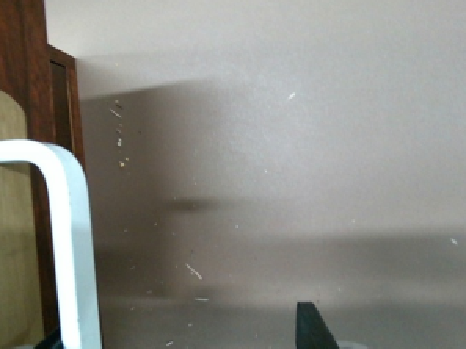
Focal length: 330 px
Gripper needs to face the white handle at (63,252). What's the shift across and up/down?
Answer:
44 millimetres to the left, 44 millimetres up
